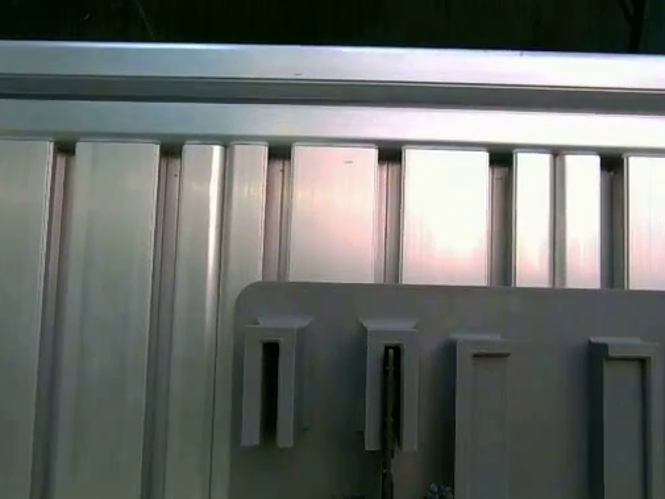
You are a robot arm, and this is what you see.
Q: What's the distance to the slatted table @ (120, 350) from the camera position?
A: 18.2 centimetres
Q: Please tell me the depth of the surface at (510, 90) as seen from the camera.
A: 19.0 centimetres
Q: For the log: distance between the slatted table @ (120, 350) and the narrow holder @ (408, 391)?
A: 10.2 centimetres
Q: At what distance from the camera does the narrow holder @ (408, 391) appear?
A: 15.3 centimetres
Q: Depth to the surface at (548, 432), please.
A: 17.0 centimetres
